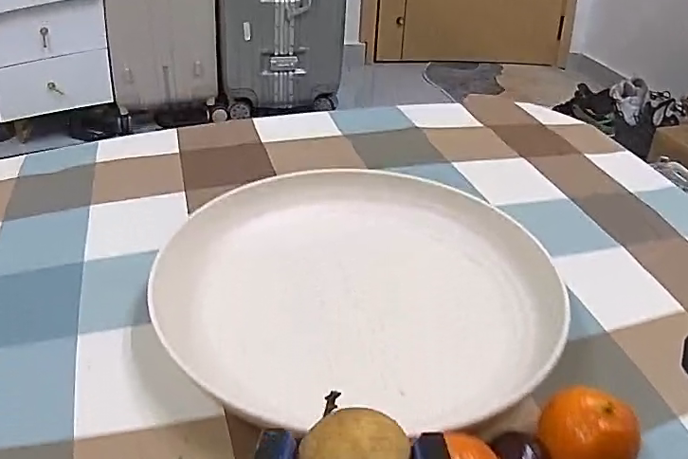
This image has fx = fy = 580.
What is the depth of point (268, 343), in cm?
33.2
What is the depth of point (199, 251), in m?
0.379
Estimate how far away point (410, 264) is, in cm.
40.1
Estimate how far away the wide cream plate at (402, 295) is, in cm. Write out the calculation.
Actual span ≈ 25.0 cm
Opposite edges: (148, 296), (567, 306)
Apparent span = √((567 − 148)² + (306 − 296)²) = 419 px
Depth = focal length × actual span / apparent span = 580 × 25.0 / 419 = 34.6 cm
